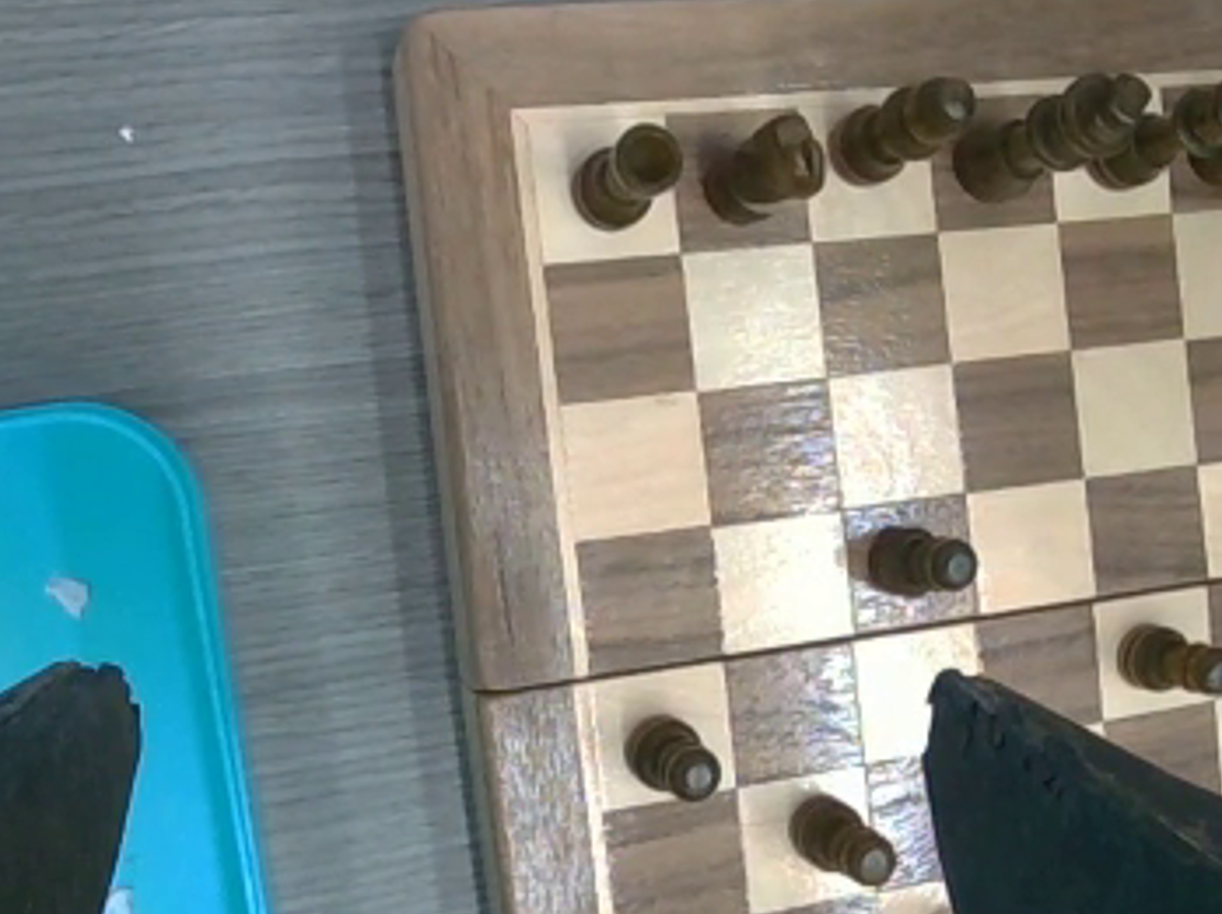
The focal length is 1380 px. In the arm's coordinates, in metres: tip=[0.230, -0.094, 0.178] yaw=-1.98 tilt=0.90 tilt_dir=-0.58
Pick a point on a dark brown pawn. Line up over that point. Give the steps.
Dark brown pawn: pixel (828, 835)
Spot straight below the gripper: (380, 613)
Error right in the picture ~ 0.095 m
Error up in the picture ~ -0.047 m
Picture right, in the arm's axes = (cos(yaw), sin(yaw)) = (cos(-1.98), sin(-1.98)) = (-0.398, -0.917)
Picture up, in the arm's axes = (-sin(yaw), cos(yaw)) = (0.917, -0.398)
Move = error right * picture right + error up * picture up = 0.095 * (-0.398, -0.917) + (-0.047) * (0.917, -0.398) = (-0.081, -0.068) m
Goal = tip + move = (0.230, -0.094) + (-0.081, -0.068) = (0.149, -0.162) m
Length of the move = sqrt((-0.081)**2 + (-0.068)**2) = 0.106 m
Lined up already (within 0.02 m)? 0.106 >= 0.02, so no
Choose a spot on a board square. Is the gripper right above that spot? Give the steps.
Board square: pixel (768, 435)
Spot straight below the gripper: (380, 613)
Error right in the picture ~ 0.082 m
Error up in the picture ~ 0.040 m
Picture right, in the arm's axes = (cos(yaw), sin(yaw)) = (cos(-1.98), sin(-1.98)) = (-0.398, -0.917)
Picture up, in the arm's axes = (-sin(yaw), cos(yaw)) = (0.917, -0.398)
Move = error right * picture right + error up * picture up = 0.082 * (-0.398, -0.917) + 0.040 * (0.917, -0.398) = (0.004, -0.091) m
Goal = tip + move = (0.230, -0.094) + (0.004, -0.091) = (0.234, -0.185) m
Length of the move = sqrt(0.004**2 + (-0.091)**2) = 0.091 m
Lined up (within 0.02 m)? 0.091 >= 0.02, so no
